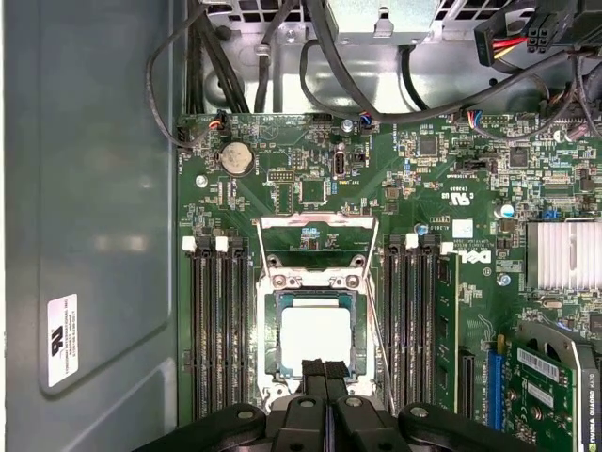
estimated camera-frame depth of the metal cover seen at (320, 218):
23.7 cm
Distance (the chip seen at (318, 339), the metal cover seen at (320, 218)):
7.5 cm
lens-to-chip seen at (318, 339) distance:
23.2 cm
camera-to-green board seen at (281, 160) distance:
24.1 cm
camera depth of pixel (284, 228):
24.0 cm
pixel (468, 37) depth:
25.2 cm
